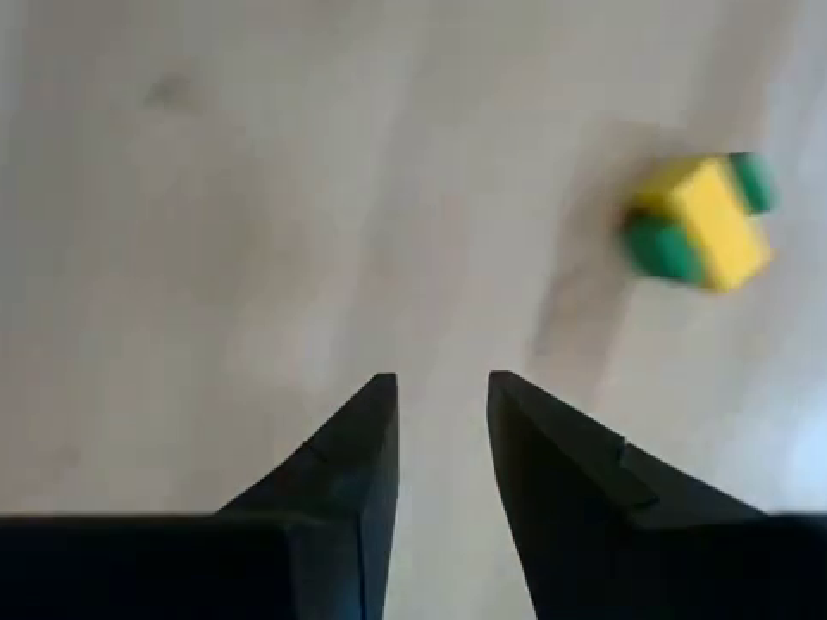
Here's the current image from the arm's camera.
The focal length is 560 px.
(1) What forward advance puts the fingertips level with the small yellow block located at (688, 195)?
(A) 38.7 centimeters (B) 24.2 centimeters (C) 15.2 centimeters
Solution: C
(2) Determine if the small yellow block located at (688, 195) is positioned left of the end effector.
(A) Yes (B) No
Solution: B
